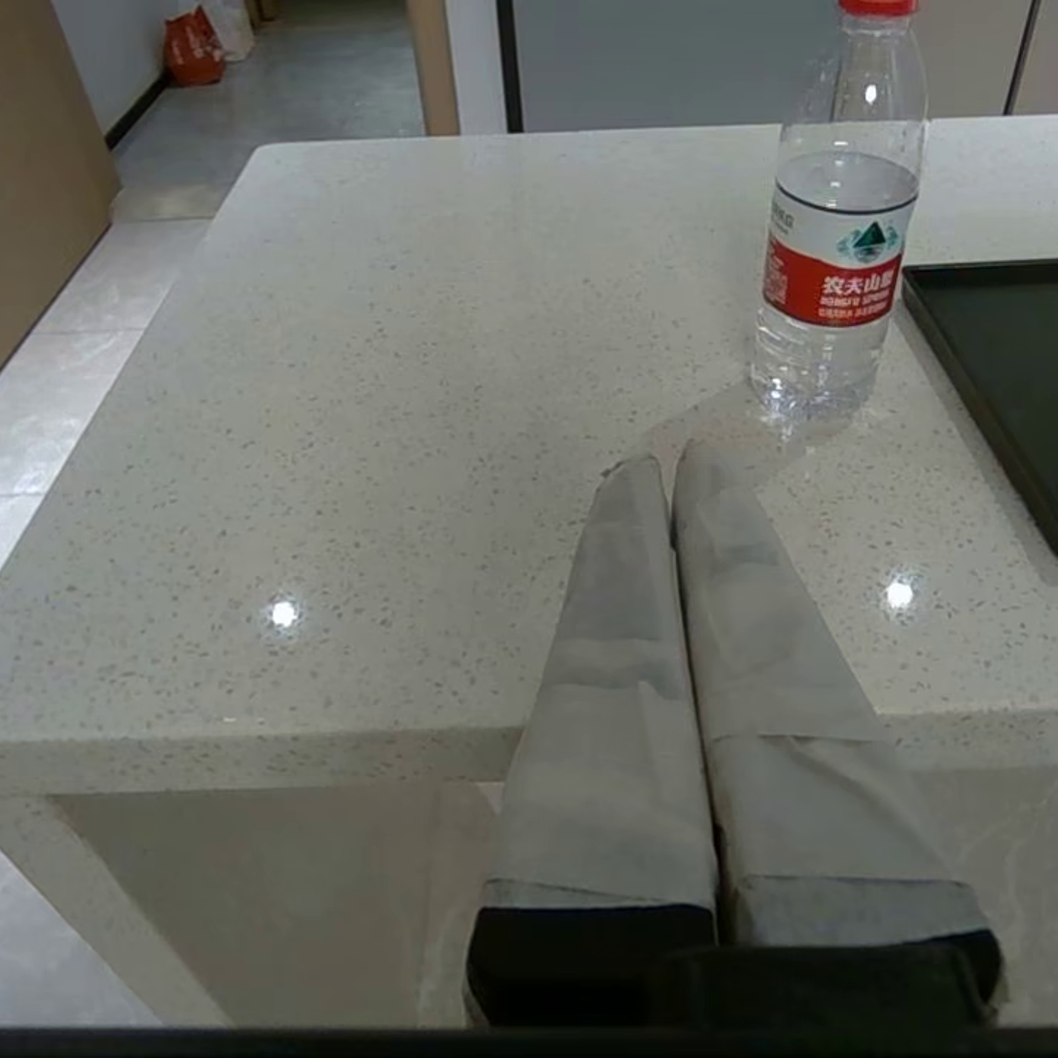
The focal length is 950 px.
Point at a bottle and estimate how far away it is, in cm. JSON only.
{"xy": [850, 156], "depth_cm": 39.2}
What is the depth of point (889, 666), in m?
0.371
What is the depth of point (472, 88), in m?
2.020
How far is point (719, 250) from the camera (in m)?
0.630
